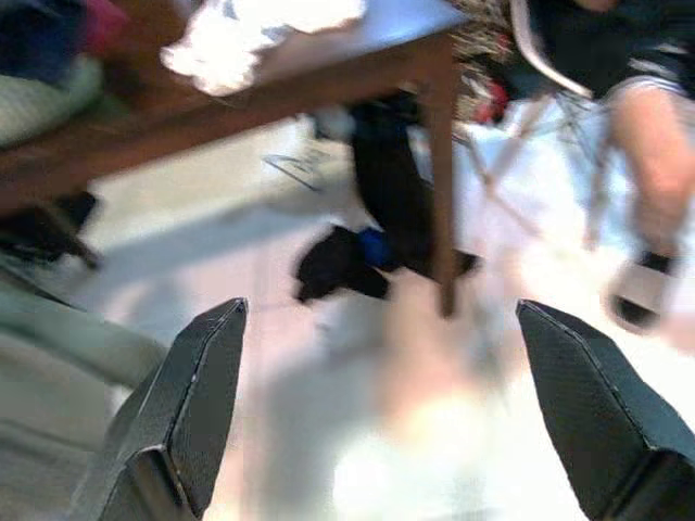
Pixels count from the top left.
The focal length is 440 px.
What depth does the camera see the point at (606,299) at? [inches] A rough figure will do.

about 42 in

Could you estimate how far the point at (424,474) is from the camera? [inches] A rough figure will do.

about 35 in

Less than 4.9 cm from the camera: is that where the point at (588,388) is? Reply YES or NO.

NO

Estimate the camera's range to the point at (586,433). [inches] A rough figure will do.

about 3 in

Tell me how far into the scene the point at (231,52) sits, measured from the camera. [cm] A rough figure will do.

about 64 cm

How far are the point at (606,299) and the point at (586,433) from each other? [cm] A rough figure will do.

about 115 cm

